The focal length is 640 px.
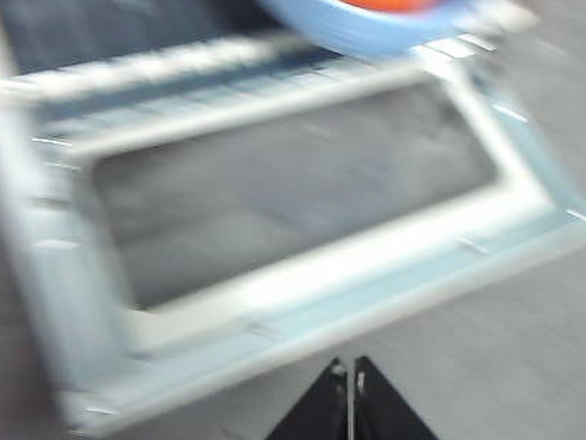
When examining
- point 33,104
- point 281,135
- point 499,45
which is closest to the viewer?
point 33,104

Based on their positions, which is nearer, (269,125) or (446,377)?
(446,377)

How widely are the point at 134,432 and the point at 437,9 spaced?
0.261 meters

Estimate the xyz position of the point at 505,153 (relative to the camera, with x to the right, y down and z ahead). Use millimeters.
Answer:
(143, -45, 421)

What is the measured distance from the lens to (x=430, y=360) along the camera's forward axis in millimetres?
344

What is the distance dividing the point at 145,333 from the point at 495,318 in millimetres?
194

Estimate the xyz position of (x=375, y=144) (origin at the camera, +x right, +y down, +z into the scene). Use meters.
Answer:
(0.053, -0.049, 0.407)

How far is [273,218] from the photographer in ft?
1.209

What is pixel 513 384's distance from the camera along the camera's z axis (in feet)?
1.132

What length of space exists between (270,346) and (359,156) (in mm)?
147

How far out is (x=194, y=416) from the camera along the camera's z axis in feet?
1.020

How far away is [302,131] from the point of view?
40.1 centimetres

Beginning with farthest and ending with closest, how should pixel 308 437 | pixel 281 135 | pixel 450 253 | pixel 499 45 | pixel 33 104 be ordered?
1. pixel 499 45
2. pixel 281 135
3. pixel 450 253
4. pixel 33 104
5. pixel 308 437

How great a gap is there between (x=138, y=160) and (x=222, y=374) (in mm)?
137

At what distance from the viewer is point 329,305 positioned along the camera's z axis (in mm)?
320

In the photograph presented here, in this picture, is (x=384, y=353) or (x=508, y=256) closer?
(x=384, y=353)

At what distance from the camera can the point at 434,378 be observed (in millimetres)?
340

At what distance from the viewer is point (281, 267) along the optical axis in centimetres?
35.4

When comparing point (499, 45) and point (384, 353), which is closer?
point (384, 353)

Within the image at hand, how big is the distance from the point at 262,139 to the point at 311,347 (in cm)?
13.3

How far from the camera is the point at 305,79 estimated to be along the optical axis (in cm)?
40.3

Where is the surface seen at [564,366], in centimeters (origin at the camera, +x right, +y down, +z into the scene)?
(15.6, 8.4, 35.5)

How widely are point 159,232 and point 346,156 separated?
0.123 m
